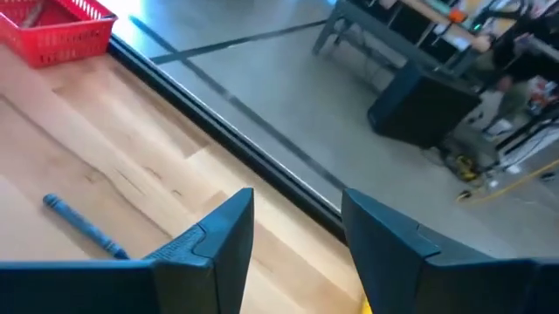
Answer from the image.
Q: Tell me if the blue crayon is further right than the fingers. (yes/no)
A: no
Q: remaining end effector advance to the blue crayon? Tell me briefly.
A: It's 0.114 m.
